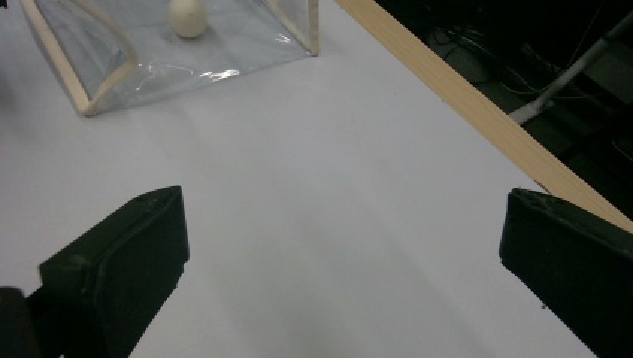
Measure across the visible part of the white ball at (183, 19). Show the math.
Actual size ≈ 3.6 cm
Edge pixels: (169, 19), (205, 19)
Size in pixels = 205 - 169 = 36 px
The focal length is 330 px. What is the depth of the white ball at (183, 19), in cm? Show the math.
Distance from the camera = focal length · actual size / size in pixels = 330 · 3.6 / 36 = 33.0 cm
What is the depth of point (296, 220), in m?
0.260
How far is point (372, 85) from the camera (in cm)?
36.8
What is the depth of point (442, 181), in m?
0.312
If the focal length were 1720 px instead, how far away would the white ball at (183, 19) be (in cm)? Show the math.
Distance from the camera = focal length · actual size / size in pixels = 1720 · 3.6 / 36 = 172.0 cm
